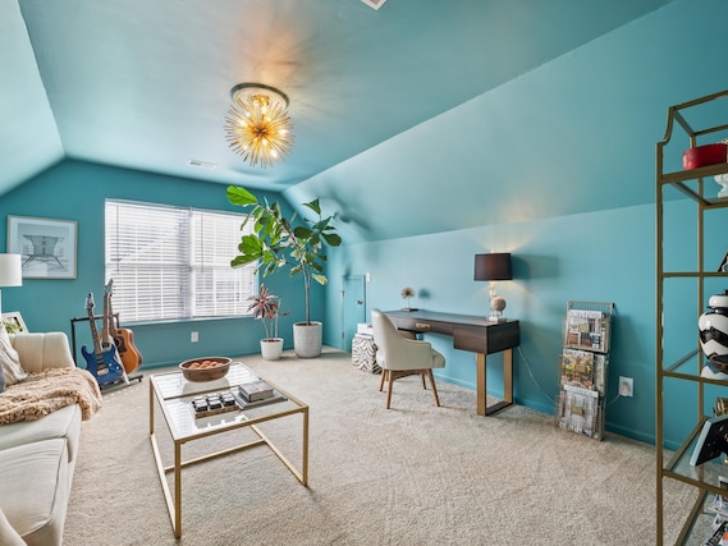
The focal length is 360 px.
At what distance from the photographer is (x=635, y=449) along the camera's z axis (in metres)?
2.29

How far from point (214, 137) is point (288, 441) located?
265 centimetres

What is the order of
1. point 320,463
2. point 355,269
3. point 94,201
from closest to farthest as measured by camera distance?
point 320,463 → point 94,201 → point 355,269

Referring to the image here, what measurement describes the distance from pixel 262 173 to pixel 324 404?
9.21ft

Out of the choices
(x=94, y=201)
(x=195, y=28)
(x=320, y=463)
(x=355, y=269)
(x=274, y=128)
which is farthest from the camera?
(x=355, y=269)

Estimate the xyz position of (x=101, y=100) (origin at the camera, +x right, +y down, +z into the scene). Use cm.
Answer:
(-188, -124, 259)

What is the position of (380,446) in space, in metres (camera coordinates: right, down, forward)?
(0.11, 1.15, 2.36)

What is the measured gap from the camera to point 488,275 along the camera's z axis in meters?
3.07

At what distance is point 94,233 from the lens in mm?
4072

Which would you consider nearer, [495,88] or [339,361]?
[495,88]

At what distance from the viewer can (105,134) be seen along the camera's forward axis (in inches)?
127

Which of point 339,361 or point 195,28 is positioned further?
point 339,361

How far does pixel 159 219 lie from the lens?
453 cm

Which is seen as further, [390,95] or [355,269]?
[355,269]

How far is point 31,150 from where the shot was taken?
3108 millimetres

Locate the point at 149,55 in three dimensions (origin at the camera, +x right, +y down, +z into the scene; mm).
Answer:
(-1218, -1235, 2045)

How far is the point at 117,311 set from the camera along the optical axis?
4269 millimetres

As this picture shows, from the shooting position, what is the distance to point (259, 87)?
2.35 m

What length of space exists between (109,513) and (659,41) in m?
3.51

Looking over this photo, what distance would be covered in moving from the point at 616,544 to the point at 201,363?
7.56ft

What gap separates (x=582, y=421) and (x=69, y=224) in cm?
519

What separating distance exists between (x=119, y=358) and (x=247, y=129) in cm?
276

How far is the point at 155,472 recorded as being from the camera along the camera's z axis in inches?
82.6
